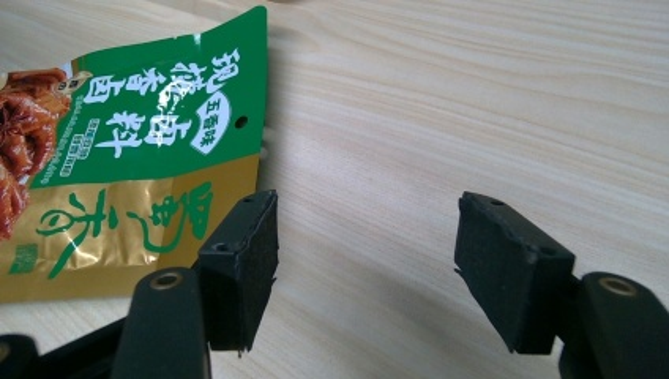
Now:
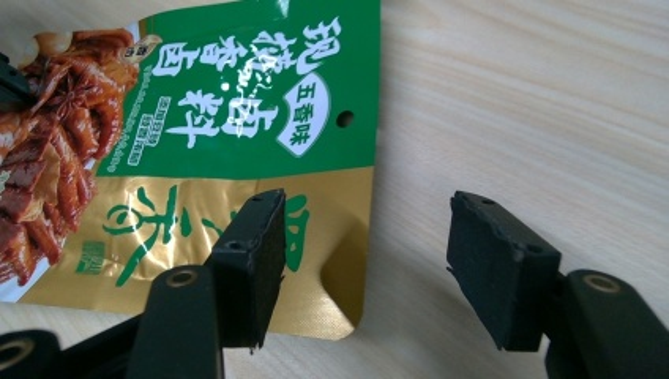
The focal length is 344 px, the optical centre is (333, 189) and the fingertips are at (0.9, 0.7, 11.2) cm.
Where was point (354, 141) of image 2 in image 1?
[246, 137]
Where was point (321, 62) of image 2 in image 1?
[224, 83]
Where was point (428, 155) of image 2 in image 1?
[309, 144]
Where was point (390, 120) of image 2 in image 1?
[280, 121]
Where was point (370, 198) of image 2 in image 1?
[255, 176]
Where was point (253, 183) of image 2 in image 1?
[171, 180]
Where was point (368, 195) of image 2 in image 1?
[254, 174]
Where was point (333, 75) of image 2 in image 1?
[234, 91]
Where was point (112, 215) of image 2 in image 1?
[45, 219]
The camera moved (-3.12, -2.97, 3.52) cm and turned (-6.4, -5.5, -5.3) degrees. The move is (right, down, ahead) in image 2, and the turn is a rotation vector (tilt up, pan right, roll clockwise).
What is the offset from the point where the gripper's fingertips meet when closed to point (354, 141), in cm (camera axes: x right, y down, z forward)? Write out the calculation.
In image 1: (246, 137)
Lens distortion: small
Corrected for the turn = (246, 137) rotated by (6.4, 5.5, 5.3) degrees = (286, 92)
Parallax in x = 286 - 354 = -68 px
Pixels from centre = 286 - 333 = -47 px
Depth = (focal length × move right - pixels from centre × move ahead) / parallax = (344 × (-3.12) - (-47) × 3.52) / (-68) = (-1073.28 - (-165.44)) / (-68) = -907.84 / (-68) = 13.4 cm
Right of the camera = (x - centre x) × depth / focal length = (354 - 333) × 13.4 / 344 = 0.8 cm
Down from the camera = (y - centre y) × depth / focal length = (141 - 189) × 13.4 / 344 = -1.9 cm
From the fingertips = (right, down, depth) - fingertips = (0.8, -1.9, 13.4) - (0.9, 0.7, 11.2) = (-0.1, -2.6, 2.2) cm
Between the fingers? no
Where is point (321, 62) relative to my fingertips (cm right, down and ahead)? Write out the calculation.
In image 1: (224, 83)
Lens distortion: small
Corrected for the turn = (224, 83) rotated by (6.4, 5.5, 5.3) degrees = (268, 34)
Parallax in x = 268 - 321 = -53 px
Pixels from centre = 268 - 333 = -65 px
Depth = (focal length × move right - pixels from centre × move ahead) / parallax = (344 × (-3.12) - (-65) × 3.52) / (-53) = (-1073.28 - (-228.8)) / (-53) = -844.48 / (-53) = 15.9 cm
Right of the camera = (x - centre x) × depth / focal length = (321 - 333) × 15.9 / 344 = -0.6 cm
Down from the camera = (y - centre y) × depth / focal length = (62 - 189) × 15.9 / 344 = -5.9 cm
From the fingertips = (right, down, depth) - fingertips = (-0.6, -5.9, 15.9) - (0.9, 0.7, 11.2) = (-1.5, -6.6, 4.7) cm
Between the fingers? no
